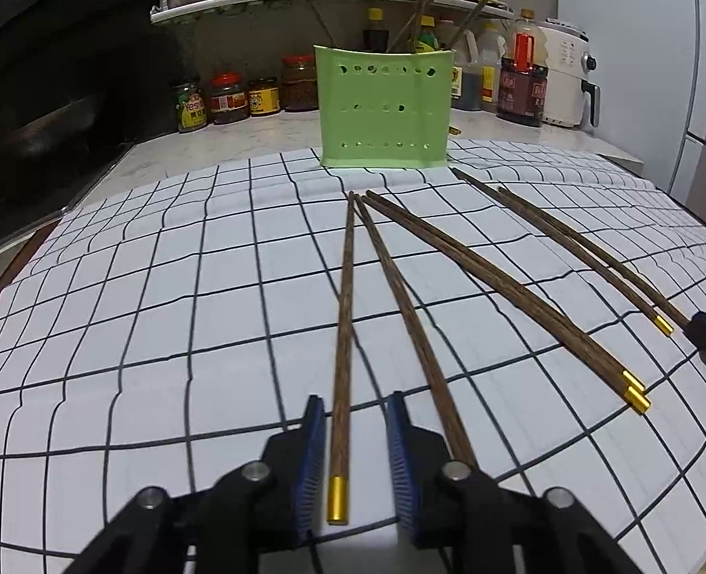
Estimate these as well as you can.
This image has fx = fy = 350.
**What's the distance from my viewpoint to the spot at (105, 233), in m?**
It's 0.256 m away.

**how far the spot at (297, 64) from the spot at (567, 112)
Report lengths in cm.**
My estimate is 67.1 cm.

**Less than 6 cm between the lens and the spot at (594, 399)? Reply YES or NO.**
NO.

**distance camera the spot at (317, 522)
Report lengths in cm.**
Around 9.3 cm.

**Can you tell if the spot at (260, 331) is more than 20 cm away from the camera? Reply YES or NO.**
NO.

